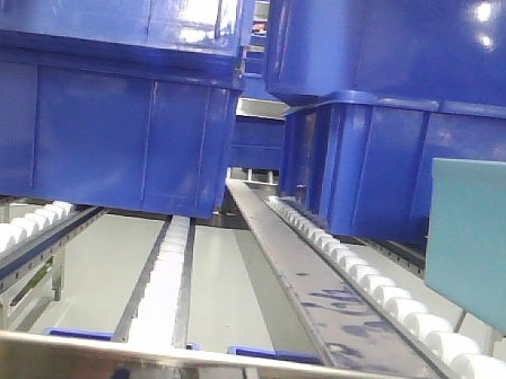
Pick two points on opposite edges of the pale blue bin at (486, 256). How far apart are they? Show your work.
True span ~ 11.5 cm
Edges: (486, 161), (486, 322)
Apparent span = 322 - 161 = 161 px
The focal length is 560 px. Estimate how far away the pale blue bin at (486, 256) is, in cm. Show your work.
Depth = focal length * true span / apparent span = 560 * 11.5 / 161 = 40.0 cm
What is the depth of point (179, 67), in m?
0.650
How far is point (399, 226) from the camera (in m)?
0.680
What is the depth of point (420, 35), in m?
0.731
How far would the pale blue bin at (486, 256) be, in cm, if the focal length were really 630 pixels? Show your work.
Depth = focal length * true span / apparent span = 630 * 11.5 / 161 = 45.0 cm
